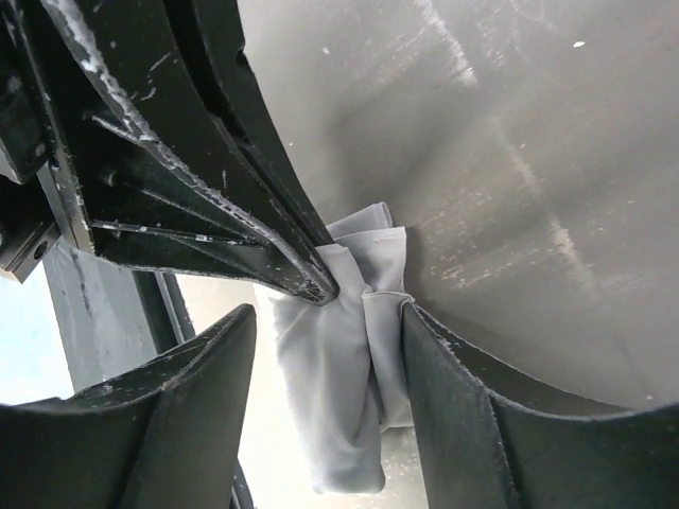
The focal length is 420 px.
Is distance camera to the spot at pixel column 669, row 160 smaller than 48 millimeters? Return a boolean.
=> False
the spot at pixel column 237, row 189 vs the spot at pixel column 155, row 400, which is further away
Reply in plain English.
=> The spot at pixel column 237, row 189, by depth.
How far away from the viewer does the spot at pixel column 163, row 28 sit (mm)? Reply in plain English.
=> The camera is 75 millimeters from the spot at pixel column 163, row 28.
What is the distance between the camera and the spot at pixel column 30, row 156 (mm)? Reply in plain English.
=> It's 83 millimeters away.
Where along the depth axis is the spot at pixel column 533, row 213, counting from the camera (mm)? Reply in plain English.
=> 126 millimeters or so.
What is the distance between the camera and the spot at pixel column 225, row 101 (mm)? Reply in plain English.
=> I'd say 101 millimeters.
